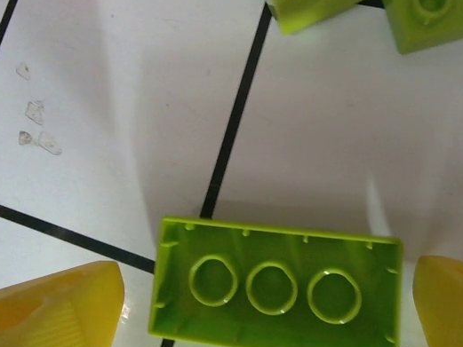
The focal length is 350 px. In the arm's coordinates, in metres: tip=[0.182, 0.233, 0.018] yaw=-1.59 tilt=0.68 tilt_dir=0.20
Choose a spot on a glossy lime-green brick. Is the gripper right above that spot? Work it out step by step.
Glossy lime-green brick: pixel (287, 292)
Spot straight below the gripper: (266, 278)
Offset right in the image ≈ 0.005 m
Offset up in the image ≈ -0.004 m
Image right, in the arm's axes = (cos(yaw), sin(yaw)) = (cos(-1.59), sin(-1.59)) = (-0.019, -1.000)
Image up, in the arm's axes = (-sin(yaw), cos(yaw)) = (1.000, -0.019)
Move = offset right × image right + offset up × image up = 0.005 × (-0.019, -1.000) + (-0.004) × (1.000, -0.019) = (-0.004, -0.005) m
New position = tip + move = (0.182, 0.233) + (-0.004, -0.005) = (0.178, 0.228) m
Distance to move = √((-0.004)² + (-0.005)²) = 0.006 m
Lined up (within 0.02 m)? 0.006 < 0.02, so yes
